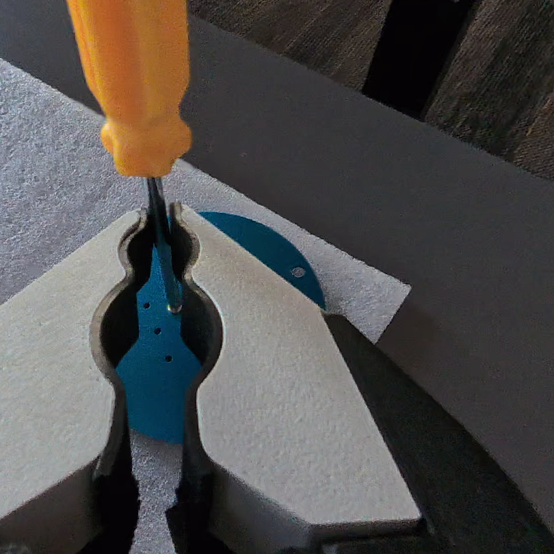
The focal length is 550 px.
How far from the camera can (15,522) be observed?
6.0cm

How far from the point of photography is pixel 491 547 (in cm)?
6.9

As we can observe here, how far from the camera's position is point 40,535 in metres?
0.06

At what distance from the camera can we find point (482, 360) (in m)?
0.19

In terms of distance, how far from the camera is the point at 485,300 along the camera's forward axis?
7.81 inches

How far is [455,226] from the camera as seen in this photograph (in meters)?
0.21

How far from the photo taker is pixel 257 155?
0.711 feet

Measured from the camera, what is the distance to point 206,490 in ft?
0.23
